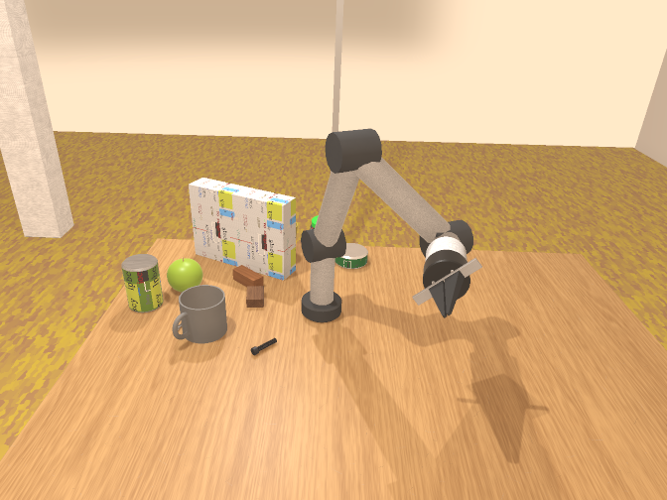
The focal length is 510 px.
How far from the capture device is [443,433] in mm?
832

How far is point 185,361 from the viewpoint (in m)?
0.95

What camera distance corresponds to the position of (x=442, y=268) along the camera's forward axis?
0.78 metres

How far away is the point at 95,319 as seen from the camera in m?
2.56

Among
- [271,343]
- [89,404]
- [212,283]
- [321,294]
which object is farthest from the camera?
[212,283]

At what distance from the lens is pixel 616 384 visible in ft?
3.13

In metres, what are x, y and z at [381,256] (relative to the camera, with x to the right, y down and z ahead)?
(0.127, 0.017, 1.355)

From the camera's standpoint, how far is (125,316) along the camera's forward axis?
1.07m

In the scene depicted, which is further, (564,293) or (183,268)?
(564,293)

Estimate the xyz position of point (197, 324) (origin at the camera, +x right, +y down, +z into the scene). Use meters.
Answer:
(-0.266, 0.146, 0.982)

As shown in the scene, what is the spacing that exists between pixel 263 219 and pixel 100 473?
24.56 inches

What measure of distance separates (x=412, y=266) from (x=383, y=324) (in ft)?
0.90

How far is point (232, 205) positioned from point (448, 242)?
1.844 feet

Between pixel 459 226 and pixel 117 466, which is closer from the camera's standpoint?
pixel 117 466

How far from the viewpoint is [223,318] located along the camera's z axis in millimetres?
1016

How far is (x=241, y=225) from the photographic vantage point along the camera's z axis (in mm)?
1215

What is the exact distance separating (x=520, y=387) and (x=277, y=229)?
600 millimetres
